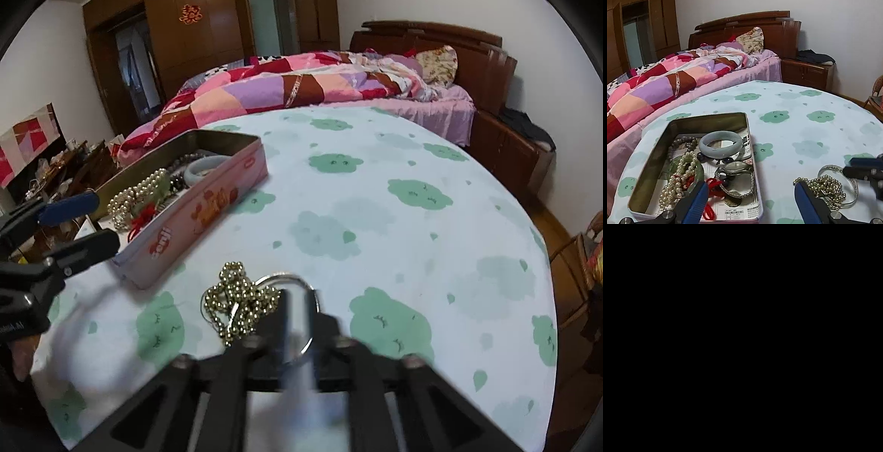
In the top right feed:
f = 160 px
depth diff the cloud-print tablecloth at [813, 130] - the point at [765, 210] (m) ... 0.13
the point at [855, 108] observed depth (m) ... 0.34
which nearer the point at [662, 32] or the point at [837, 107] ... point at [837, 107]
3D dist the point at [871, 133] to the cloud-print tablecloth at [813, 130] (m) ... 0.14
distant one of the point at [849, 125], the point at [801, 101] ... point at [801, 101]
the point at [871, 133] camera depth (m) ... 0.25
true distance the point at [855, 108] to the point at [801, 101] (m) ... 0.15
the point at [765, 210] distance from the point at [662, 32] (m) ... 3.64
